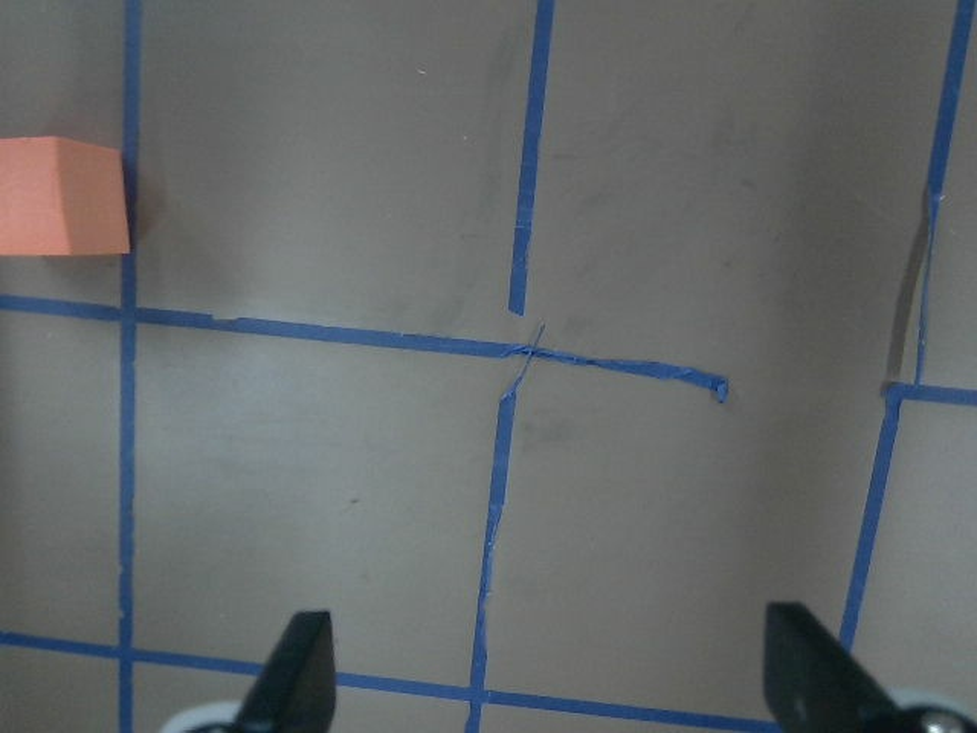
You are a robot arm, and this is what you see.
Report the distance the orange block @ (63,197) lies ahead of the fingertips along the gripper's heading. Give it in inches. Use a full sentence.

The approach-axis offset between the TCP and the orange block @ (63,197) is 9.2 in.

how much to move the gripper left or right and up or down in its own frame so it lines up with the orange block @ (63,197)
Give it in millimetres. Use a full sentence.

Aligning the claw with the orange block @ (63,197) in the gripper frame takes 246 mm left and 127 mm up.

